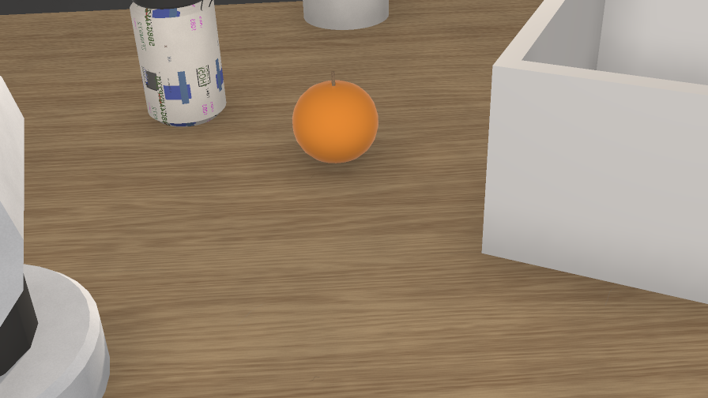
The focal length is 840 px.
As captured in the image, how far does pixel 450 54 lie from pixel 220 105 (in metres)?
0.23

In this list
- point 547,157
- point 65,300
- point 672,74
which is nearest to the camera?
point 65,300

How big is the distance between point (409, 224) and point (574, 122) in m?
0.14

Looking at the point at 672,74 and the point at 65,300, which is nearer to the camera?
the point at 65,300

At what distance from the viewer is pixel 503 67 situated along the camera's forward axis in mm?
436

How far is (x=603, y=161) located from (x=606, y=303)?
79mm

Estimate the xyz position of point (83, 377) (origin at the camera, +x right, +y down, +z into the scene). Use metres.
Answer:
(-0.123, 0.081, 0.382)

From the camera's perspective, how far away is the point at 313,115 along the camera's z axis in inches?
22.33

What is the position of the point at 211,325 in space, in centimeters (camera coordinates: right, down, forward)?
(-7.7, 6.8, 45.2)

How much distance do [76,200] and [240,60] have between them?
25.4cm

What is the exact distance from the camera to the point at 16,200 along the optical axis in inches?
13.03

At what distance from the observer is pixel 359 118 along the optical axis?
56.9 cm

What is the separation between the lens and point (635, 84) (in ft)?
1.35

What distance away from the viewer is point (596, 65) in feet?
2.34

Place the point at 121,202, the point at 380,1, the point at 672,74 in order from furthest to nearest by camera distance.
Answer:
the point at 380,1, the point at 672,74, the point at 121,202

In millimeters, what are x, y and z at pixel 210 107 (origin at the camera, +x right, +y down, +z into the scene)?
(-112, -71, 653)

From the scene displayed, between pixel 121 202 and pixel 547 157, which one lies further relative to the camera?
pixel 121 202

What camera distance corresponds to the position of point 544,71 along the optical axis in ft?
1.41

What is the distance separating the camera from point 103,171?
600 millimetres

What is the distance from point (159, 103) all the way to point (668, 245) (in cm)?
38.7

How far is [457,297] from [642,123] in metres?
0.14

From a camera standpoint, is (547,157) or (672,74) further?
(672,74)

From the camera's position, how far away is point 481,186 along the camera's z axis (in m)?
0.57
